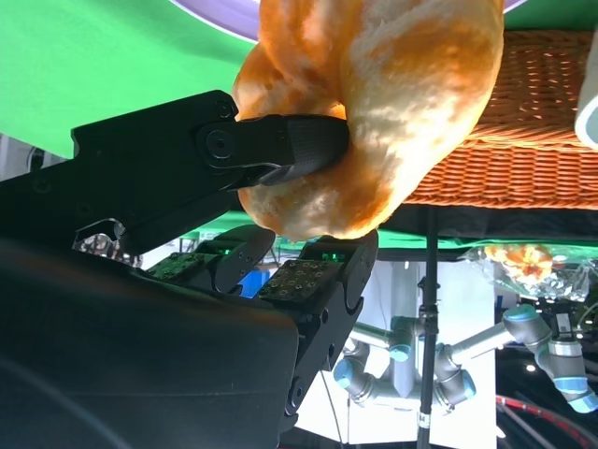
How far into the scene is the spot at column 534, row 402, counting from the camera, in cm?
477.6

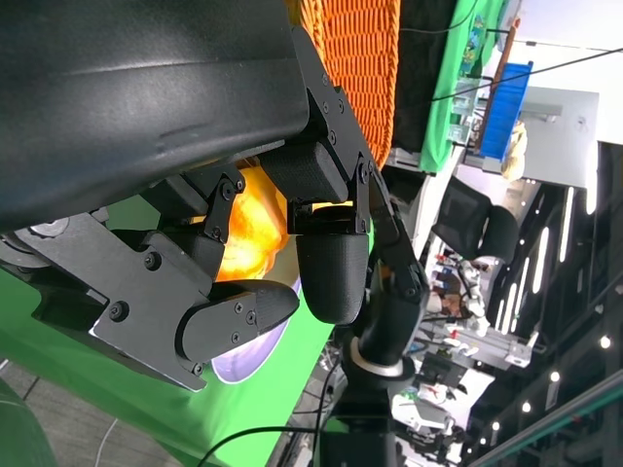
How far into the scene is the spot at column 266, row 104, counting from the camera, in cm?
8.1

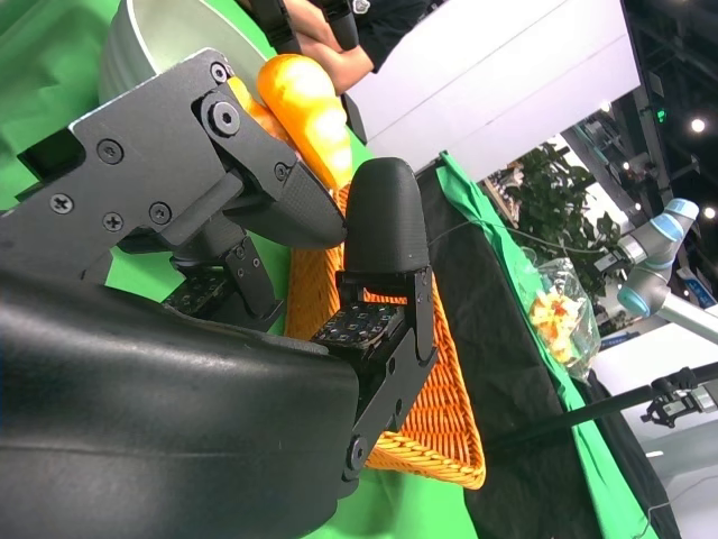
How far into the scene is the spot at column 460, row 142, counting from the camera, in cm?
264.0

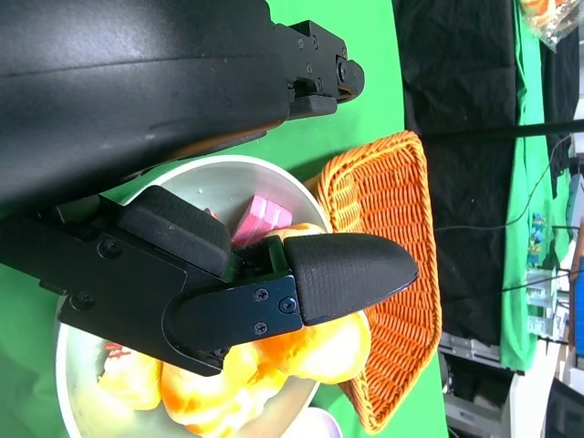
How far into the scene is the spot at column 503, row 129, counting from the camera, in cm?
72.1

